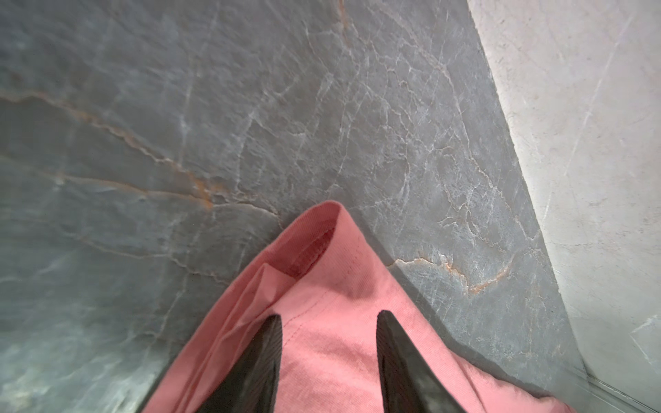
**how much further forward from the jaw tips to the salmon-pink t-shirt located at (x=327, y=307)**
0.5 in

